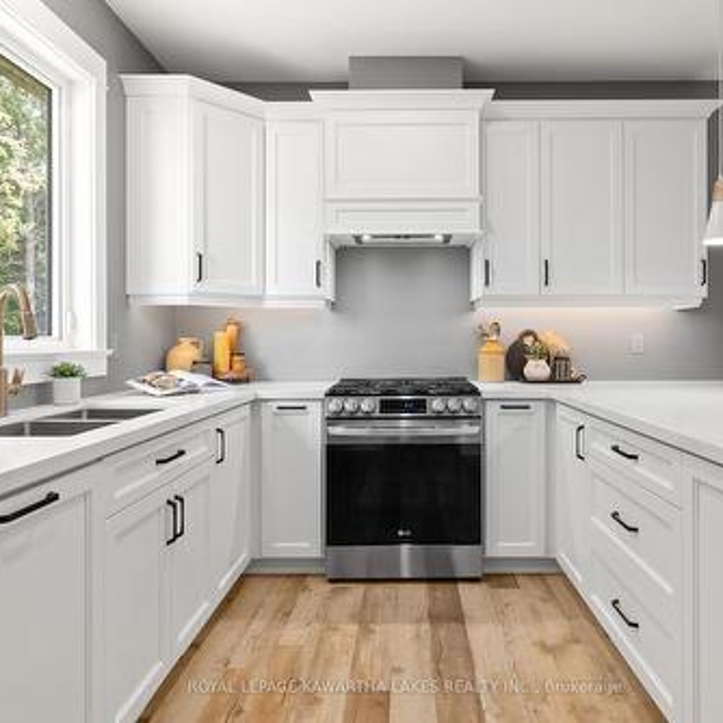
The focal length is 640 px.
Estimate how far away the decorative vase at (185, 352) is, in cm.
346.9
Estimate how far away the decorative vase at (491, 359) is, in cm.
355.5
